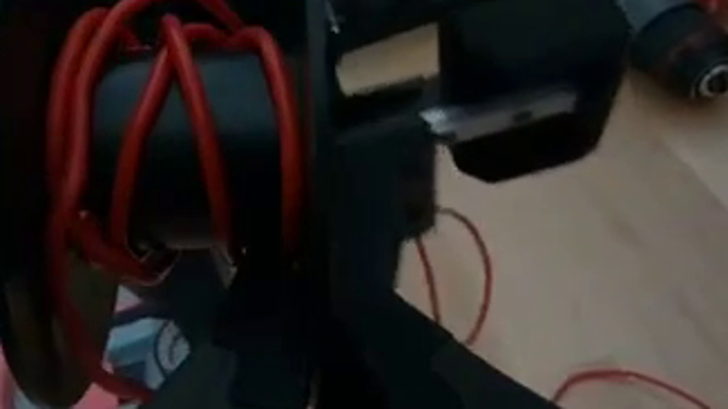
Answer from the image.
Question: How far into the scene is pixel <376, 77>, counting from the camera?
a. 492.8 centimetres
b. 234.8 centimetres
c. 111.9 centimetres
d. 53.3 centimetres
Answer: d. 53.3 centimetres

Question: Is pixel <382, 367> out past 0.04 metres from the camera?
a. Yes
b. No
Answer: a. Yes

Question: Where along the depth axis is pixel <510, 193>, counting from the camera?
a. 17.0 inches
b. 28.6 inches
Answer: a. 17.0 inches

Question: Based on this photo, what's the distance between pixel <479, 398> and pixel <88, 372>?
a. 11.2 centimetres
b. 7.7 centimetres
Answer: b. 7.7 centimetres

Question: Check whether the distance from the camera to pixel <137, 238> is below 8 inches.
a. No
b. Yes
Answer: b. Yes

